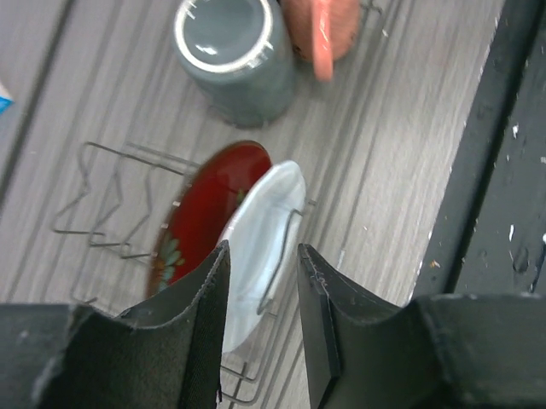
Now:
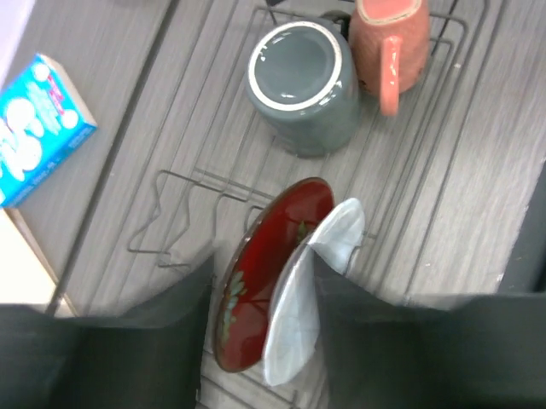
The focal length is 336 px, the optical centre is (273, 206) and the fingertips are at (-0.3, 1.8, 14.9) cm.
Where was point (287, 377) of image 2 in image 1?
[231, 346]
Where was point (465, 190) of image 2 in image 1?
[397, 154]
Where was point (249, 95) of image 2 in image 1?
[177, 56]
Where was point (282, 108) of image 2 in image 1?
[212, 69]
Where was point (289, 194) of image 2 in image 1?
[221, 157]
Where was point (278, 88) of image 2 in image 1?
[208, 48]
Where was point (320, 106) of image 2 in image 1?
[252, 69]
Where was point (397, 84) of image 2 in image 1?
[331, 49]
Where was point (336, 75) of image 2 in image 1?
[266, 35]
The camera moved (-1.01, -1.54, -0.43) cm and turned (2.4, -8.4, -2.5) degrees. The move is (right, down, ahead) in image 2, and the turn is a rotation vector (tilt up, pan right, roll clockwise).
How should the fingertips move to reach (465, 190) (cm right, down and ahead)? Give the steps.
In image 1: (397, 154)
Lens distortion: small
Corrected for the turn = (397, 154) rotated by (-2.4, 8.4, 2.5) degrees = (458, 172)
Shift in y = 172 - 190 = -18 px
Pixels from centre = 172 - 206 = -34 px
Depth = (focal length * move down - pixels from centre * move ahead) / shift = (336 * (-1.54) - (-34) * (-0.43)) / (-18) = (-517.44 - 14.62) / (-18) = -532.06 / (-18) = 29.6 cm
Right of the camera: about 17.1 cm
Down from the camera: about -1.4 cm
Offset = (right, down, depth) - fingertips = (17.1, -1.4, 29.6) - (-0.3, 1.8, 14.9) = (17.4, -3.2, 14.7) cm
Between the fingers? no
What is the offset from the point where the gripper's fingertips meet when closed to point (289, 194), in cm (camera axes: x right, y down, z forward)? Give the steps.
In image 1: (221, 157)
Lens distortion: small
Corrected for the turn = (221, 157) rotated by (-2.4, 8.4, 2.5) degrees = (273, 171)
Shift in y = 171 - 194 = -23 px
Pixels from centre = 171 - 206 = -35 px
Depth = (focal length * move down - pixels from centre * move ahead) / shift = (336 * (-1.54) - (-35) * (-0.43)) / (-23) = (-517.44 - 15.05) / (-23) = -532.49 / (-23) = 23.2 cm
Right of the camera = (x - centre x) * depth / focal length = (289 - 273) * 23.2 / 336 = 1.1 cm
Down from the camera = (y - centre y) * depth / focal length = (194 - 206) * 23.2 / 336 = -0.8 cm
Offset = (right, down, depth) - fingertips = (1.1, -0.8, 23.2) - (-0.3, 1.8, 14.9) = (1.4, -2.6, 8.3) cm
Between the fingers? no
